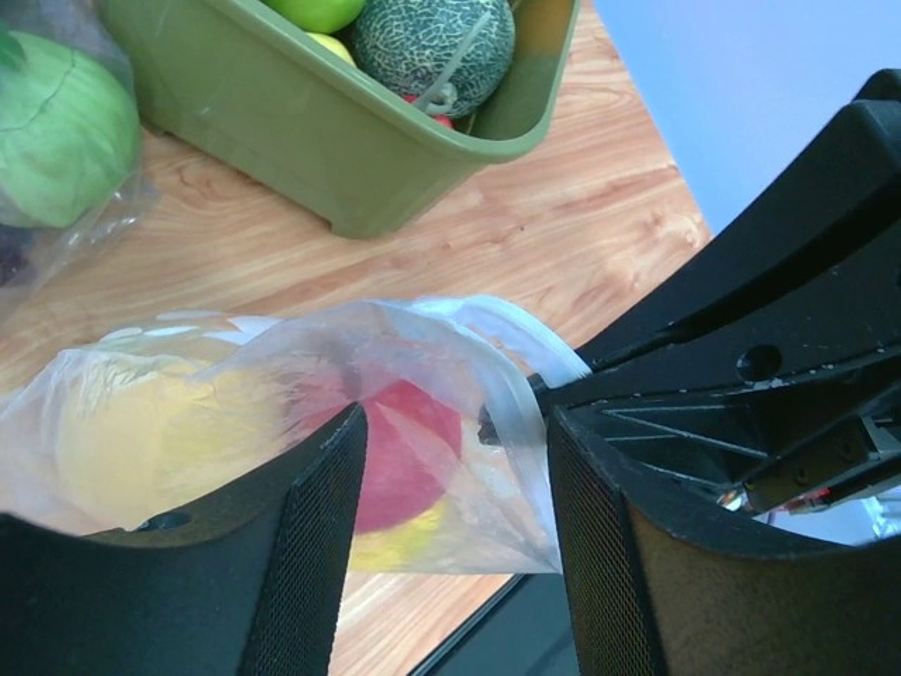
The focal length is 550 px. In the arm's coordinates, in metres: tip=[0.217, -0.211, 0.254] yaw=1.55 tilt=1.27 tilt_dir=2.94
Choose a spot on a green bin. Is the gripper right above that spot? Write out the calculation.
Green bin: at (232, 78)
Going straight down, the gripper lands at: (263, 491)
Error right in the image ≈ -0.066 m
Error up in the image ≈ 0.197 m
Image right, in the arm's axes = (cos(yaw), sin(yaw)) = (cos(1.55), sin(1.55)) = (0.021, 1.000)
Image up, in the arm's axes = (-sin(yaw), cos(yaw)) = (-1.000, 0.021)
Move = error right × image right + error up × image up = -0.066 × (0.021, 1.000) + 0.197 × (-1.000, 0.021) = (-0.198, -0.062) m
New position = tip + move = (0.217, -0.211) + (-0.198, -0.062) = (0.019, -0.273) m
Distance to move = √((-0.198)² + (-0.062)²) = 0.207 m
Lined up (within 0.02 m)? 0.207 ≥ 0.02, so no
